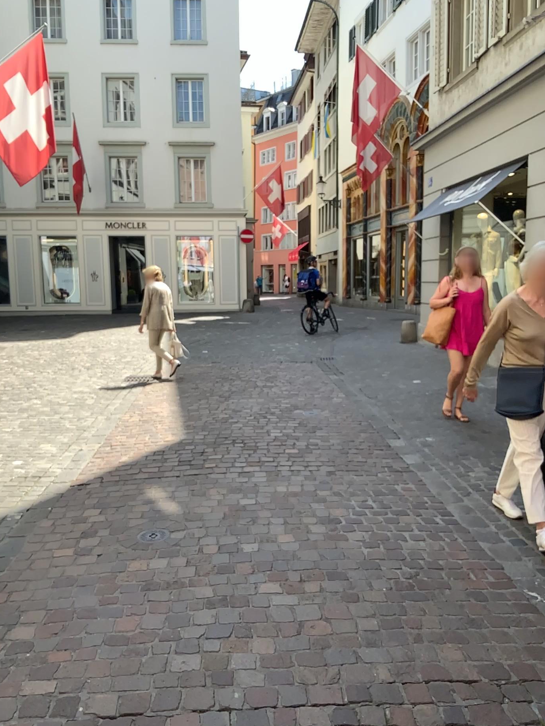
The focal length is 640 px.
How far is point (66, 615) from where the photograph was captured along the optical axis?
282cm

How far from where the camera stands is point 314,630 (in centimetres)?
266

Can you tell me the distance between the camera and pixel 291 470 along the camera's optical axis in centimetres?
473

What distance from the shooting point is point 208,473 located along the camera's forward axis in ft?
15.4

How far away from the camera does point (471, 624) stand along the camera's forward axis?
8.99 ft

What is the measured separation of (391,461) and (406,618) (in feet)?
7.35

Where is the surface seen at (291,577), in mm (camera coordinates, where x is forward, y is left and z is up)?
(3108, -91, -1047)

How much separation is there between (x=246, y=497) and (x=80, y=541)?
1.10m

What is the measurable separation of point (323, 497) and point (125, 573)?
1.48m

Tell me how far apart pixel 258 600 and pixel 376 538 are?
941 mm

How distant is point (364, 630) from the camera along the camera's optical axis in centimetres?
266

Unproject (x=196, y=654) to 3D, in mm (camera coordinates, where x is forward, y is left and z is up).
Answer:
(2511, 300, -1149)

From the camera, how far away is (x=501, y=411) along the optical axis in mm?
3562

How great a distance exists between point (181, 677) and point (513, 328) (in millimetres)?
2506

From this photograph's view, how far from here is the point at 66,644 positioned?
8.54ft

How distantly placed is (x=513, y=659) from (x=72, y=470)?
340cm

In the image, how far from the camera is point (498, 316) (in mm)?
3680

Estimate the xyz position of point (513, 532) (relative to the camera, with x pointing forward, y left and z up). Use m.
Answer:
(3.72, -1.41, -0.99)
